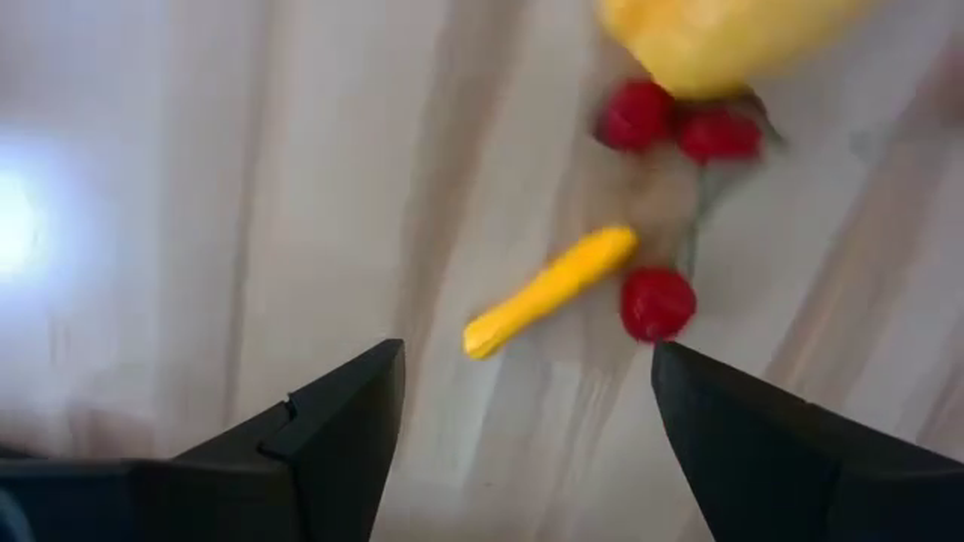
How far does the hand need to go straight ahead to be even with the red berry?
a. 3.5 cm
b. 6.4 cm
c. 11.8 cm
d. 21.7 cm
a. 3.5 cm
Operator check: the red berry left or right of TCP?
a. right
b. left
a. right
